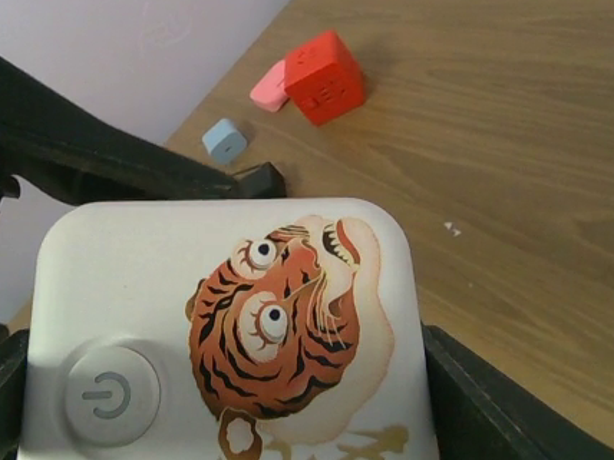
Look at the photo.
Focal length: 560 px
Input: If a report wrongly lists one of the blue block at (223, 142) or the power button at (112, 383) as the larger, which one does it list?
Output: The power button
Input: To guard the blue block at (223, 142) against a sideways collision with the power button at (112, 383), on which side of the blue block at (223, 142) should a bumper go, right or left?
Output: Left
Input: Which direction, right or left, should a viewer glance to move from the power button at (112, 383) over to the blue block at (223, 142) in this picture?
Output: Right
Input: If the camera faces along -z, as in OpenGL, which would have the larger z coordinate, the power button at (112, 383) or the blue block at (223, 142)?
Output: The power button
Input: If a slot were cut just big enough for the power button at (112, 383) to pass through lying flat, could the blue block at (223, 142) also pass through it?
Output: No
